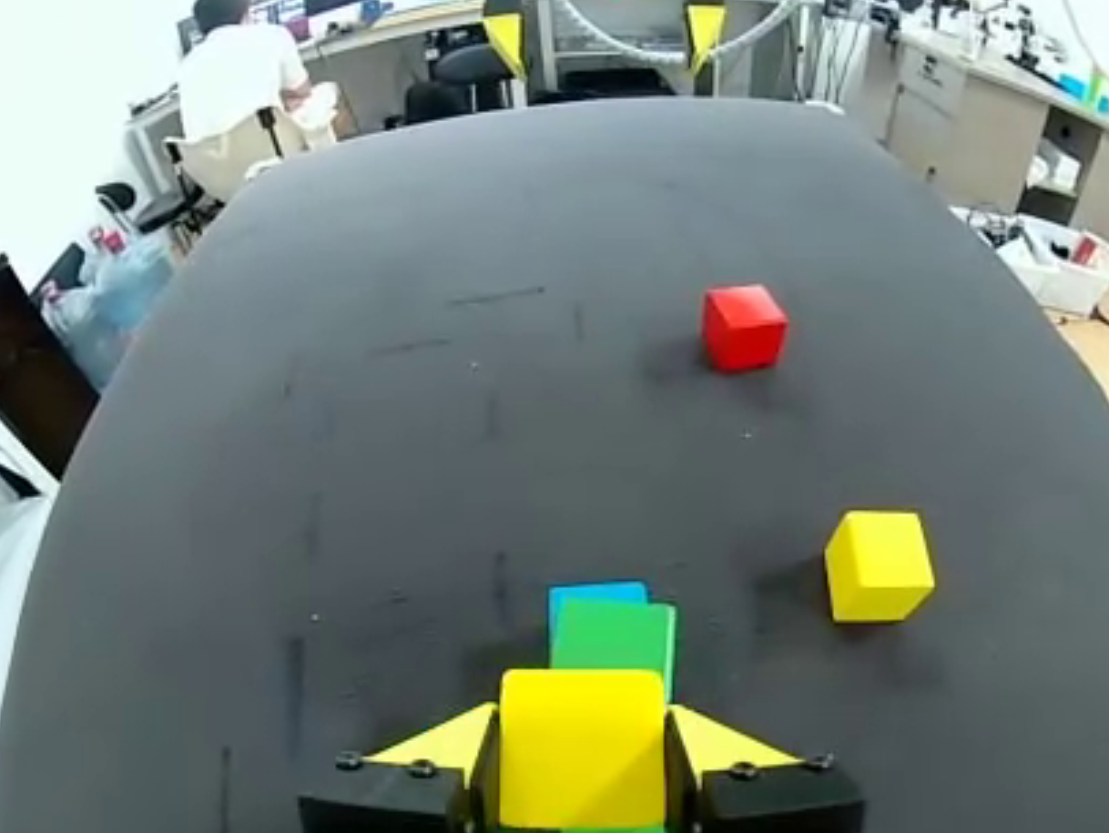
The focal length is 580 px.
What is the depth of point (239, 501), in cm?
24.5
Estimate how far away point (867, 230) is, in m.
0.350
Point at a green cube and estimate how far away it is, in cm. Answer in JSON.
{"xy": [599, 634], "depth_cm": 14.0}
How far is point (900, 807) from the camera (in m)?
0.155
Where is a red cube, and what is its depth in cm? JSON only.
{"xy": [747, 326], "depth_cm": 24.7}
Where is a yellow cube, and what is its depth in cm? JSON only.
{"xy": [878, 563], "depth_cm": 17.7}
